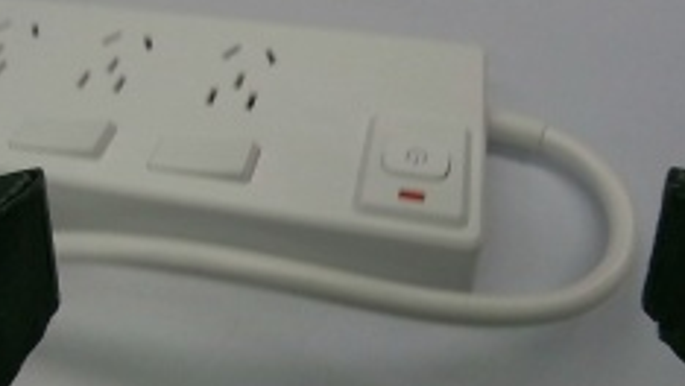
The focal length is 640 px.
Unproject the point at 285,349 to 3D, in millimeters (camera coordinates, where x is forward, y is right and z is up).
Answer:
(165, -15, -40)

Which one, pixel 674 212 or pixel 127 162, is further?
pixel 127 162

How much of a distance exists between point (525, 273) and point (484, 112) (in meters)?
0.048

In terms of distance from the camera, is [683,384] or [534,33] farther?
[534,33]

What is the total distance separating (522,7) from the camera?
0.273 meters

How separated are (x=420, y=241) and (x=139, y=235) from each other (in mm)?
79

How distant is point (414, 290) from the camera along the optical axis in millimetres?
165

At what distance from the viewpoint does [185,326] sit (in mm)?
169

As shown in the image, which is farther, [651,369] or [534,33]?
[534,33]

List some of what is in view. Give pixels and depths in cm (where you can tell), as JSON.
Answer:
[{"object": "strip", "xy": [156, 112], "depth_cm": 18.8}, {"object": "cable", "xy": [610, 288]}]

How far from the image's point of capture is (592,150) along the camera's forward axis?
0.710ft

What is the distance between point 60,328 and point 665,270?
0.143 m

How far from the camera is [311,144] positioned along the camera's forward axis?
0.180m

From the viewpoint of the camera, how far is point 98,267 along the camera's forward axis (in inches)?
7.08

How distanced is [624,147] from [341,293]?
0.369 ft

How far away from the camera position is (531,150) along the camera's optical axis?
21.0 centimetres

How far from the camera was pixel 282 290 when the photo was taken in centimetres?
17.6

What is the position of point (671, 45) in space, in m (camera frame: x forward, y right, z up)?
(0.256, 0.128, 0.058)
